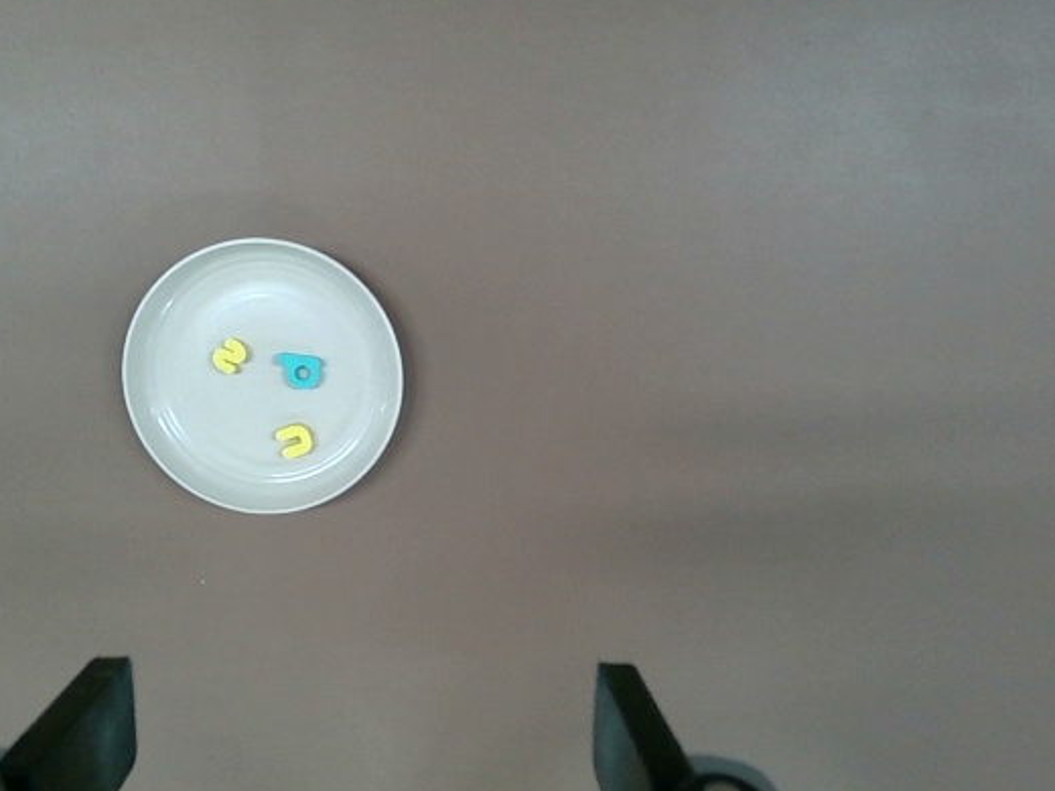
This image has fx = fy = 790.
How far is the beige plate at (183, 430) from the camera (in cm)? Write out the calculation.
Physical size ≈ 20.0 cm
Opposite edges: (122, 376), (404, 376)
Size in the image = 404 - 122 = 282 px
Depth = focal length · physical size / size in the image = 790 · 20.0 / 282 = 56.0 cm
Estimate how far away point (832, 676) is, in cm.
61.8
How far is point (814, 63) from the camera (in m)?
0.531
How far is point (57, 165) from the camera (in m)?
0.553
